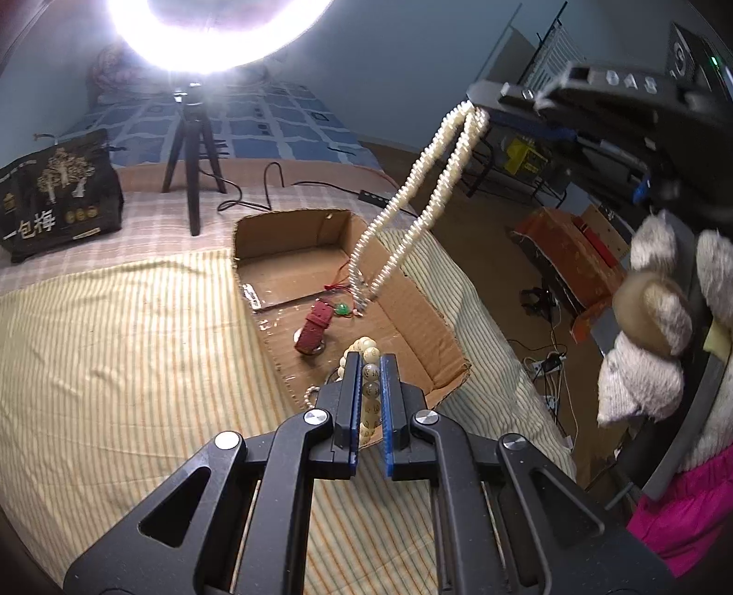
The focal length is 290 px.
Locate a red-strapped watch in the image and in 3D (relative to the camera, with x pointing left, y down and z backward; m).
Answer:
(315, 328), at (0.045, 0.027, -0.249)

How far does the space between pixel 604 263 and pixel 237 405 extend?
1919 mm

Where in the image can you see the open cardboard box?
(413, 293)

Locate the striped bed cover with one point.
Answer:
(114, 343)

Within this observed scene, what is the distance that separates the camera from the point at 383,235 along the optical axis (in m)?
0.463

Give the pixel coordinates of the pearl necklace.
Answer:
(415, 201)

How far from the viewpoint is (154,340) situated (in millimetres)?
227

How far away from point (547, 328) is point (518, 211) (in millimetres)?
1291

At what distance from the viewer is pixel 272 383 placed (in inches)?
10.05

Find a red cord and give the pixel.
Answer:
(341,310)

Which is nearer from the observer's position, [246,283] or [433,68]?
[246,283]

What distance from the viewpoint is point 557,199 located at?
8.209 ft

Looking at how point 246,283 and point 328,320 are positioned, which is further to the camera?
point 246,283

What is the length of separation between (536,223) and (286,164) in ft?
4.815

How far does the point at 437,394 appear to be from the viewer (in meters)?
0.281

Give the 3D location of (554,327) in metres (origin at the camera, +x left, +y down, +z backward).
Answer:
(-0.907, 0.153, -1.157)

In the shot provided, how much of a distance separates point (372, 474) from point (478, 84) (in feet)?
1.022

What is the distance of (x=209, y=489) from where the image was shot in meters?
0.045

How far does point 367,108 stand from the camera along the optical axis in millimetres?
1520

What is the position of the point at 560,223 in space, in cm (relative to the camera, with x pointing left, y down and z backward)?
(-109.8, -41.1, -131.1)

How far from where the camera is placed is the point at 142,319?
233 millimetres
